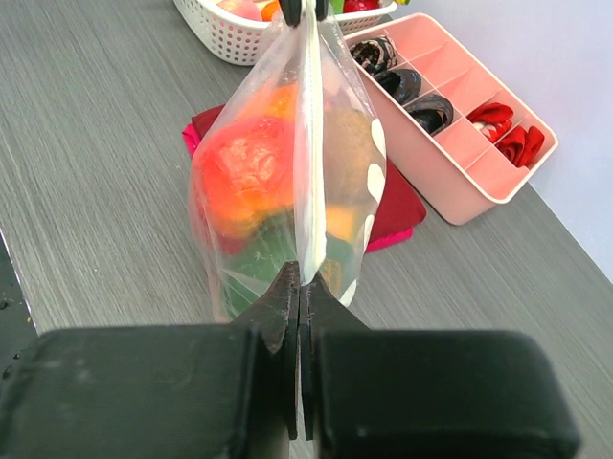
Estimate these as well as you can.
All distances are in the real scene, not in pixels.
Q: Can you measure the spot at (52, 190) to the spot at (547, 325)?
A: 61.3 cm.
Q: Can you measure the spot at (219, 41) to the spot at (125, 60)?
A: 12.1 cm.
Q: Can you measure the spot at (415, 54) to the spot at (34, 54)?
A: 56.0 cm.
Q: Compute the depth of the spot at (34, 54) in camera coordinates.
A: 43.2 cm.
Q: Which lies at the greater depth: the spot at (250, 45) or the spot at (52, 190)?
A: The spot at (250, 45).
